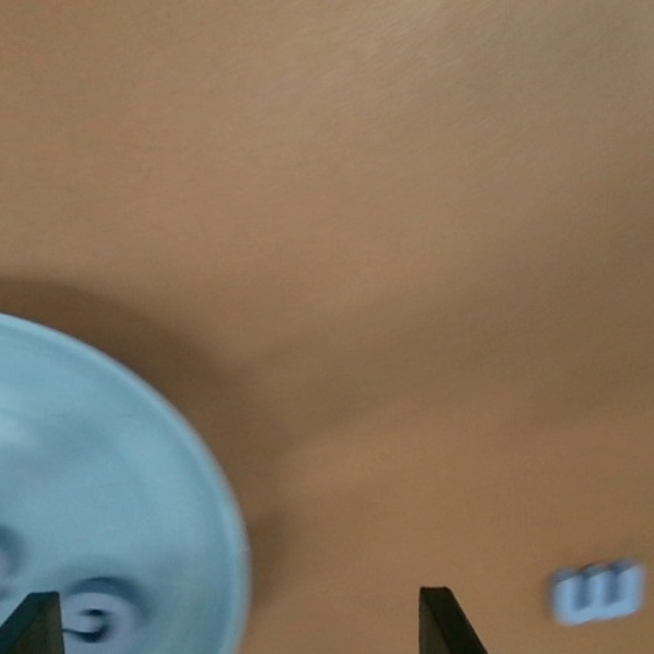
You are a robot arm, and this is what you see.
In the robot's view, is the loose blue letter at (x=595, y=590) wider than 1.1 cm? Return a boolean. true
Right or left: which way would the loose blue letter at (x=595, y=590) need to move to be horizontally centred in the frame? left
